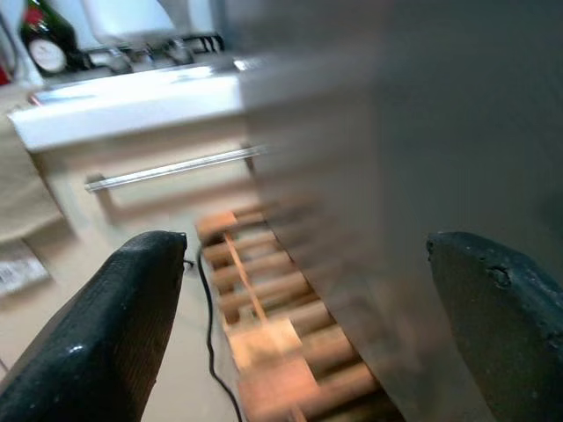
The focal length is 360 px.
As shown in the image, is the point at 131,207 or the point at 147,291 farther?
the point at 131,207

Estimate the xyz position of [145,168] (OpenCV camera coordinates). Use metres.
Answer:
(-0.171, -0.046, 0.439)

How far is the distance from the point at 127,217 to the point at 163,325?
41.5cm

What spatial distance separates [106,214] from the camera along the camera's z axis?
1.474 feet

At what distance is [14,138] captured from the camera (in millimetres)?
366

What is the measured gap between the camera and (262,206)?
48.2cm

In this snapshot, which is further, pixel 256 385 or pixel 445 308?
pixel 256 385

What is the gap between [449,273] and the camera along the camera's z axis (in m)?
0.09

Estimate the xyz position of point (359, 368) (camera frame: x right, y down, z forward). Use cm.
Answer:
(5.4, 11.7, 25.7)

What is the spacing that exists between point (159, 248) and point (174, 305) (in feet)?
0.07

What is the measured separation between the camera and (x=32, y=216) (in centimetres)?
40.6

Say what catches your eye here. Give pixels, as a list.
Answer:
- grey side panel [422, 113]

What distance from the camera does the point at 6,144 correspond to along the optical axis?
36.6 centimetres

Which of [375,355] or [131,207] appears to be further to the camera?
[131,207]

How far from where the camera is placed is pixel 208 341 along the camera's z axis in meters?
0.57

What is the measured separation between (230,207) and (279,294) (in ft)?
0.63

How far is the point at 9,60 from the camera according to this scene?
731mm

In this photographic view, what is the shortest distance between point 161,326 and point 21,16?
0.91 meters
